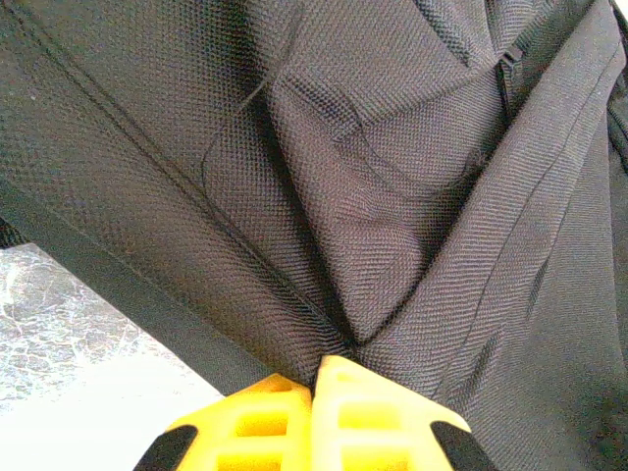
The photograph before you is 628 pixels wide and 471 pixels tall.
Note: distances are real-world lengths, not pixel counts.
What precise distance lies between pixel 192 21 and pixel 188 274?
7.0cm

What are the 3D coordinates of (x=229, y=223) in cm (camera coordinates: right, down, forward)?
(-2.1, -0.3, 10.1)

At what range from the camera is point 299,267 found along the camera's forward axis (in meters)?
0.11

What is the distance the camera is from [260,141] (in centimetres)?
11.0

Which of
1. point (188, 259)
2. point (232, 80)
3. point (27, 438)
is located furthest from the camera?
point (27, 438)

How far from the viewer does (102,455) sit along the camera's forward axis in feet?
0.56

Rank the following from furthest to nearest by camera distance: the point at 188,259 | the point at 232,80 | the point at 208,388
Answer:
the point at 208,388, the point at 232,80, the point at 188,259

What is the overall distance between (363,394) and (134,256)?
0.05m

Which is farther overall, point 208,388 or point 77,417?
point 208,388

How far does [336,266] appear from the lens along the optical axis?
0.357 feet

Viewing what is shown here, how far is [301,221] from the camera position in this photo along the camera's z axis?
111 mm

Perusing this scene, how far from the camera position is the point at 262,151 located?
110 mm

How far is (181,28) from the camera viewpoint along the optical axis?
104 mm

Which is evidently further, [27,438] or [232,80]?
[27,438]

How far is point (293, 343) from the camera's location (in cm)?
9.0

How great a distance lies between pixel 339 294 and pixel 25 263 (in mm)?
135

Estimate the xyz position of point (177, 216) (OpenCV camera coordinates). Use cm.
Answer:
(-3.0, -0.5, 8.8)

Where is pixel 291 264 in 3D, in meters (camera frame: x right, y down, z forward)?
(-0.005, 0.008, 0.107)

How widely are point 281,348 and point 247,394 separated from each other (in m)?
0.01

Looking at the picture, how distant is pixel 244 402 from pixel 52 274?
131 mm

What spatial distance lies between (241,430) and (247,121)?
3.09 inches

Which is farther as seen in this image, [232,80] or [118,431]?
[118,431]

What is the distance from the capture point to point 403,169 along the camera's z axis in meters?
0.14
